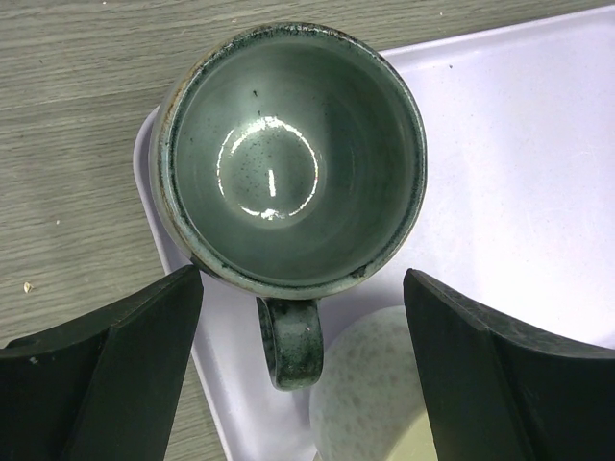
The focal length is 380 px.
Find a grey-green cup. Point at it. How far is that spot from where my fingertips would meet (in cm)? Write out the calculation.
Where the fingertips would meet: pixel (302, 275), depth ≈ 14.9 cm
Grey-green cup: pixel (289, 156), depth ≈ 15.7 cm
Ahead = object depth − fingertip depth = 15.7 − 14.9 = 0.8 cm
Right of the fingertips ≈ -0.5 cm
Down from the fingertips ≈ -4.9 cm
Straight-line distance = √(ahead² + right² + down²) = √(0.8² + (-0.5)² + (-4.9)²) = 5.0 cm
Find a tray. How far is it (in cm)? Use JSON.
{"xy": [515, 228], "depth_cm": 22.8}
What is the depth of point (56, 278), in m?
0.18
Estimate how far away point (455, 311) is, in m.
0.10
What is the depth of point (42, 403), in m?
0.06
